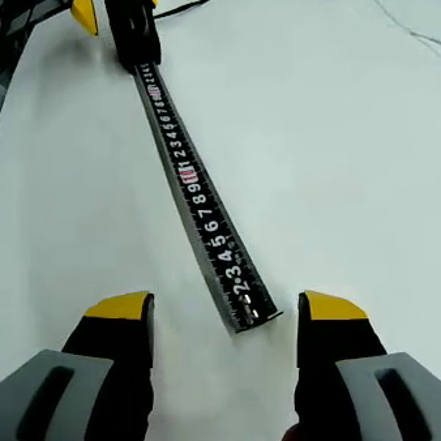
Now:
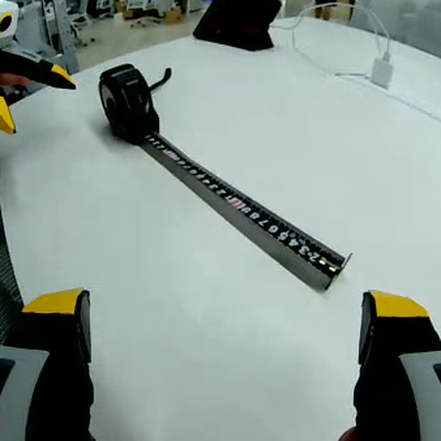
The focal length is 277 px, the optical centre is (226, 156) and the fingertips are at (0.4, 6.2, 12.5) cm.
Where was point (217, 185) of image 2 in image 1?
[180, 144]
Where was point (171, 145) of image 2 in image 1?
[161, 80]
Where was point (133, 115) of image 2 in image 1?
[132, 36]
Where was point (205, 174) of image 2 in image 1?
[177, 124]
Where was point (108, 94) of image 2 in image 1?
[110, 12]
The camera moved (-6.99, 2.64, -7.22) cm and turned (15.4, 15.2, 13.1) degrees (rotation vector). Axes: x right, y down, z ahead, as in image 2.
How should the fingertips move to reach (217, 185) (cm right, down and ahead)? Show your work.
Same point in image 1: (180, 144)
Lens distortion: small
With the camera's turn undone = (180, 144) rotated by (-15.4, -15.2, -13.1) degrees = (104, 243)
Parallax in x = 104 − 217 = -113 px
Pixels from centre = 104 − 226 = -122 px
Depth = (focal length × move right − pixels from centre × move ahead) ÷ parallax = (277 × (-6.99) − (-122) × (-7.22)) ÷ (-113) = (-1936.23 − 880.84) ÷ (-113) = -2817.07 ÷ (-113) = 24.9 cm
Right of the camera = (x − centre x) × depth ÷ focal length = (217 − 226) × 24.9 ÷ 277 = -0.8 cm
Down from the camera = (y − centre y) × depth ÷ focal length = (185 − 156) × 24.9 ÷ 277 = 2.6 cm
From the fingertips = (right, down, depth) − fingertips = (-0.8, 2.6, 24.9) − (0.4, 6.2, 12.5) = (-1.2, -3.6, 12.4) cm
Would the fingertips close on that exact spot? no
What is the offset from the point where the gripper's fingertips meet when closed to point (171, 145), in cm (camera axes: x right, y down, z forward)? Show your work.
Same point in image 1: (161, 80)
Lens distortion: small
With the camera's turn undone = (161, 80) rotated by (-15.4, -15.2, -13.1) degrees = (71, 179)
Parallax in x = 71 − 171 = -100 px
Pixels from centre = 71 − 226 = -155 px
Depth = (focal length × move right − pixels from centre × move ahead) ÷ parallax = (277 × (-6.99) − (-155) × (-7.22)) ÷ (-100) = (-1936.23 − 1119.1) ÷ (-100) = -3055.33 ÷ (-100) = 30.6 cm
Right of the camera ≈ -6.2 cm
Down from the camera ≈ -1.3 cm
From the fingertips = (right, down, depth) − fingertips = (-6.2, -1.3, 30.6) − (0.4, 6.2, 12.5) = (-6.6, -7.5, 18.1) cm
Would the fingertips close on that exact spot? no
